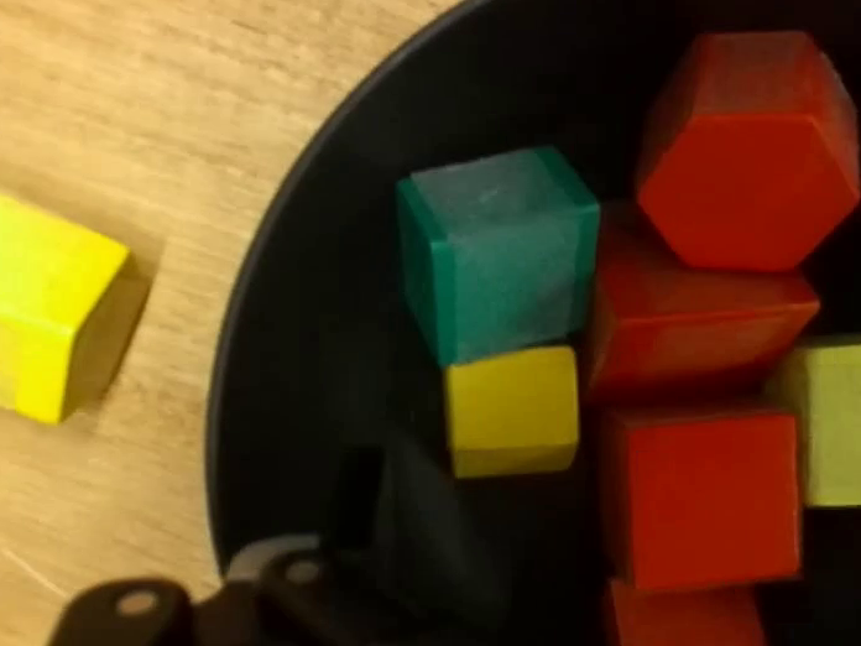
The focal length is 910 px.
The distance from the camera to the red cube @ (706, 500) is 18.1 centimetres.
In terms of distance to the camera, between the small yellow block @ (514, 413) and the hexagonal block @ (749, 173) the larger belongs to the small yellow block.
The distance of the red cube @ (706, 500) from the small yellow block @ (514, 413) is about 4.3 centimetres.
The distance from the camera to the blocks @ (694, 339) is 17.8 centimetres.
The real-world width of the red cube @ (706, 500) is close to 4.1 centimetres.
